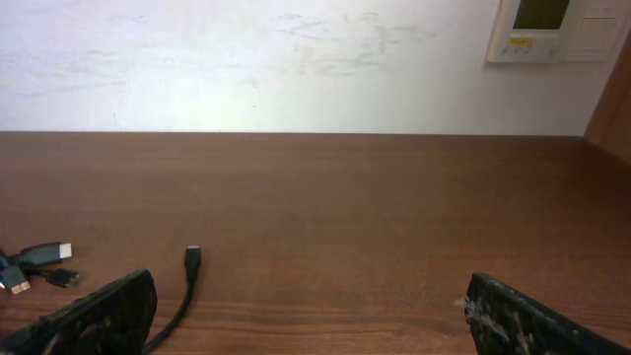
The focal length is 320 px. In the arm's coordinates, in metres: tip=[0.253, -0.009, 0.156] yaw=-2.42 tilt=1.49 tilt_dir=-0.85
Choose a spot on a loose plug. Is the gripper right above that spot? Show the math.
Loose plug: pixel (192, 258)
Where the gripper would land: below the picture
Offset right in the picture ≈ -0.123 m
Offset up in the picture ≈ 0.176 m
Picture right, in the arm's axes = (cos(yaw), sin(yaw)) = (cos(-2.42), sin(-2.42)) = (-0.751, -0.661)
Picture up, in the arm's axes = (-sin(yaw), cos(yaw)) = (0.661, -0.751)
Move = offset right * picture right + offset up * picture up = -0.123 * (-0.751, -0.661) + 0.176 * (0.661, -0.751) = (0.209, -0.051) m
Goal = tip + move = (0.253, -0.009) + (0.209, -0.051) = (0.462, -0.060) m
Distance to move = sqrt(0.209^2 + (-0.051)^2) = 0.215 m
Lined up (within 0.02 m)? 0.215 >= 0.02, so no
